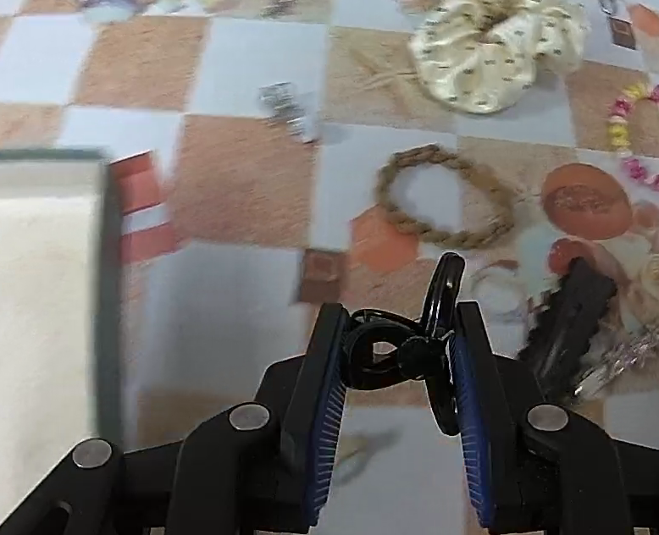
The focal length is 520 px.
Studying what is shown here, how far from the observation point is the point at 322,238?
8.91 inches

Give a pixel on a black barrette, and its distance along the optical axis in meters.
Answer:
(569, 313), 0.213 meters

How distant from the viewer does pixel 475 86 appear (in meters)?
0.239

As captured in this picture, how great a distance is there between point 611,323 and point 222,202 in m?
0.188

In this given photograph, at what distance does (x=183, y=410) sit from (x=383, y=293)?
97mm

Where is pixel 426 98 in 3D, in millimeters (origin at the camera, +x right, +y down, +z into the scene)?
(48, -85, 250)

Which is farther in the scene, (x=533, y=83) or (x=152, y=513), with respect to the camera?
(x=533, y=83)

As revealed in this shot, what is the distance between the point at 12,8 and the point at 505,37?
0.298 meters

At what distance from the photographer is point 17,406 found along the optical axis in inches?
7.53

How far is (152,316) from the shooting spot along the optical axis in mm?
213

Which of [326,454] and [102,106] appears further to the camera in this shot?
[102,106]

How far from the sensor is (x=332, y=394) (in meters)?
0.100

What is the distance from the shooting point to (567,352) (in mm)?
208

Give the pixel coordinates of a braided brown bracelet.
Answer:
(444, 196)

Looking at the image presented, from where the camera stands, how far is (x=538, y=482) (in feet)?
0.238

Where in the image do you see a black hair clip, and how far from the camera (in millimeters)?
[406, 349], 120 millimeters

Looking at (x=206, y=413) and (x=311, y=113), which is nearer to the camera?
(x=206, y=413)

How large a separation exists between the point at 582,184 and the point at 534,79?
60mm

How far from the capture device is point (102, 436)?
6.55 inches

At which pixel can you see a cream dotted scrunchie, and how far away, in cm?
(497, 46), 23.2 cm

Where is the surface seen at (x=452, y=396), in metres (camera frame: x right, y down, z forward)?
(0.028, 0.031, 0.120)

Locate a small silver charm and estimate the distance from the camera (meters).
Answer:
(287, 112), 0.244 meters
